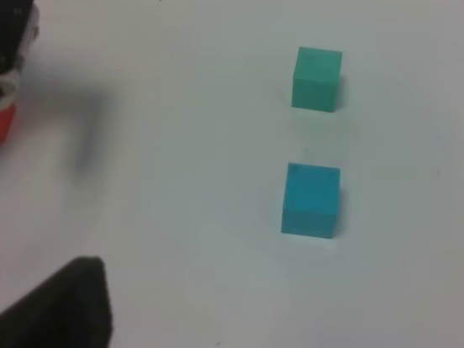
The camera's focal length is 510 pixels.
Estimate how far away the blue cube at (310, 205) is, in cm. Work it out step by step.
Actual size: about 5.5 cm
Edge pixels: (307, 235), (316, 166)
Apparent size = sqrt((316 - 307)^2 + (235 - 166)^2) = 70 px
Distance = focal length * actual size / apparent size = 510 * 5.5 / 70 = 40.1 cm
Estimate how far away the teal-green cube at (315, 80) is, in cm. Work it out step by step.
Actual size: about 5.6 cm
Edge pixels: (313, 109), (319, 50)
Apparent size = sqrt((319 - 313)^2 + (109 - 50)^2) = 59 px
Distance = focal length * actual size / apparent size = 510 * 5.6 / 59 = 48.4 cm
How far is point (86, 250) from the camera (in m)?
0.39
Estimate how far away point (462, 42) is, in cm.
56.2
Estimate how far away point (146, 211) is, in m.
0.42
